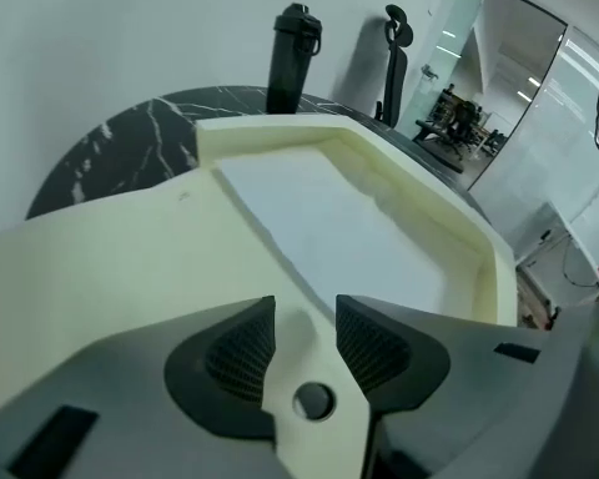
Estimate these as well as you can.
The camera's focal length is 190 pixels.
Can you estimate how far pixel x=426, y=152 is from the paper seen at x=332, y=228?
(a) 49.0 centimeters (b) 11.1 centimeters (c) 18.2 centimeters (d) 29.8 centimeters
a
Can you estimate how far pixel x=207, y=149 is from the black bottle seen at x=291, y=54?
(a) 14.2 centimeters (b) 45.2 centimeters (c) 25.3 centimeters
c
Can you estimate how far pixel x=286, y=116 is from pixel x=238, y=208?
(a) 3.1 centimeters (b) 28.8 centimeters (c) 6.6 centimeters (d) 13.8 centimeters
d
Can you estimate how far pixel x=186, y=277 is from pixel x=221, y=255?
(a) 3.1 centimeters (b) 1.9 centimeters (c) 5.2 centimeters (d) 8.6 centimeters
a
